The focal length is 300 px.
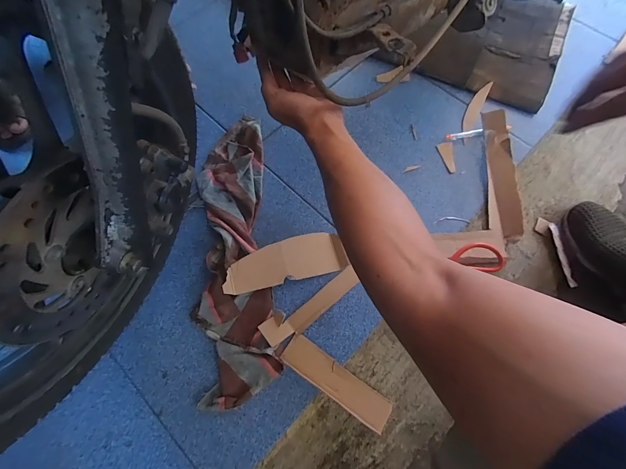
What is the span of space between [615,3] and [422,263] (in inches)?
41.68

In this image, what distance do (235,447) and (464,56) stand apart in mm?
868

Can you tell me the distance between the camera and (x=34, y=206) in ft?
0.714

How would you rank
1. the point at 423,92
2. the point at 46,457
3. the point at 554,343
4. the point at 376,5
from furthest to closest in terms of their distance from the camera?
the point at 423,92
the point at 46,457
the point at 376,5
the point at 554,343

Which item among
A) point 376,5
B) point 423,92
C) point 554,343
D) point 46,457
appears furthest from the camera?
point 423,92

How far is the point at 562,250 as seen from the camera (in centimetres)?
55.5

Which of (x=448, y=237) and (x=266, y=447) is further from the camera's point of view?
(x=448, y=237)

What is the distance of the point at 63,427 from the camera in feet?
1.441

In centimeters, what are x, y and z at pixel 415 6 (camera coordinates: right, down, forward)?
(13.5, -29.9, 39.6)

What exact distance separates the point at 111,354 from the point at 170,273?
0.149m

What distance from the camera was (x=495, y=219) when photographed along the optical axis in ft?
1.827

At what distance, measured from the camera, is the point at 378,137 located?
24.34 inches

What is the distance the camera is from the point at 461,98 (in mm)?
647

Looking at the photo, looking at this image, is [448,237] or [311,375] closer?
[311,375]

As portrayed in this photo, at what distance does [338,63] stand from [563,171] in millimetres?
516

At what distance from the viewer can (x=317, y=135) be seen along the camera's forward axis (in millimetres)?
353

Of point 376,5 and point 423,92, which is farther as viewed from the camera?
point 423,92

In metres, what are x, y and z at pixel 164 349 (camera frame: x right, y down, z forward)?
(-0.236, 0.183, 0.479)

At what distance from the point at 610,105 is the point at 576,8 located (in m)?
0.749

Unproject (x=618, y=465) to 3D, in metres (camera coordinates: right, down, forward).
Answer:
(0.109, 0.082, 0.107)

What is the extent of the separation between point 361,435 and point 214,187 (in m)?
0.480

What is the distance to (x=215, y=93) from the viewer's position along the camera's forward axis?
0.662m

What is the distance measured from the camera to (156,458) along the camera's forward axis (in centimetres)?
43.0
